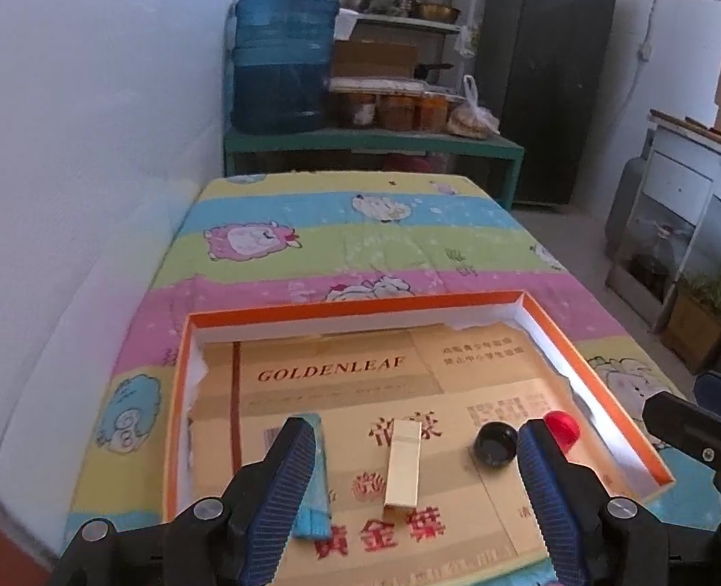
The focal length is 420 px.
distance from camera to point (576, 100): 187cm
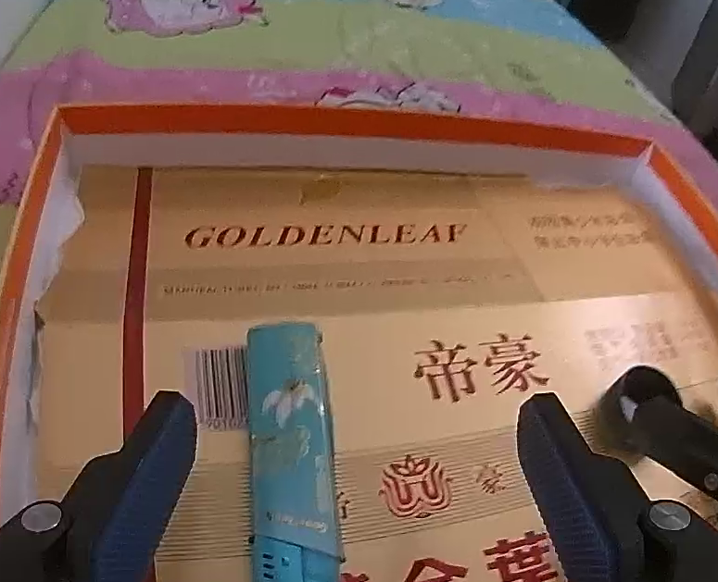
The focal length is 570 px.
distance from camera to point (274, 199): 23cm
